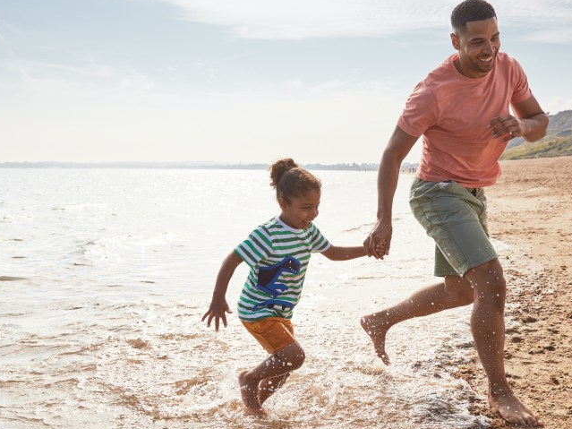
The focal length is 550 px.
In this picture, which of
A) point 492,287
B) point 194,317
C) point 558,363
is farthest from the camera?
point 194,317

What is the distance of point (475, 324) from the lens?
300 centimetres

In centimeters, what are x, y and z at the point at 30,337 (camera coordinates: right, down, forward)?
(-248, 119, 552)

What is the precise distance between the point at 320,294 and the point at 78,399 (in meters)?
3.55

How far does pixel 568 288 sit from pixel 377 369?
2.78 meters

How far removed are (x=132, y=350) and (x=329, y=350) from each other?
1.75 meters

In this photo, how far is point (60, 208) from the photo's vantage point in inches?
1083

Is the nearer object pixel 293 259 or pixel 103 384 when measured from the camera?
pixel 293 259

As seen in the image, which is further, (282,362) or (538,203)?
(538,203)

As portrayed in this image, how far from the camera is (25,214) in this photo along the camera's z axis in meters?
23.1

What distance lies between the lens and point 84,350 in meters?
5.00

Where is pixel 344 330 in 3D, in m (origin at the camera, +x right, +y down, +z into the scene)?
(0.55, 1.09, 5.13)

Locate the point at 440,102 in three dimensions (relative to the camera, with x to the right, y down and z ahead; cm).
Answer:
(90, -65, 311)

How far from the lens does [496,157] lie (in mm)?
3429

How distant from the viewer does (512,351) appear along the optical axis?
12.9 feet

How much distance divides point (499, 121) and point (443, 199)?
22.0 inches

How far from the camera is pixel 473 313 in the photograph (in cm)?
309

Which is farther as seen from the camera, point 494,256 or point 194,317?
point 194,317

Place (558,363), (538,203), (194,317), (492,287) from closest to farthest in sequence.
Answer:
(492,287) < (558,363) < (194,317) < (538,203)

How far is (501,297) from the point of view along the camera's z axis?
2994 mm

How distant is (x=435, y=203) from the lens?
3.28 meters

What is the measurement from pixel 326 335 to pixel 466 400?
1951 mm

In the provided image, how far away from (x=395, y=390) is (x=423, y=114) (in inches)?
70.4
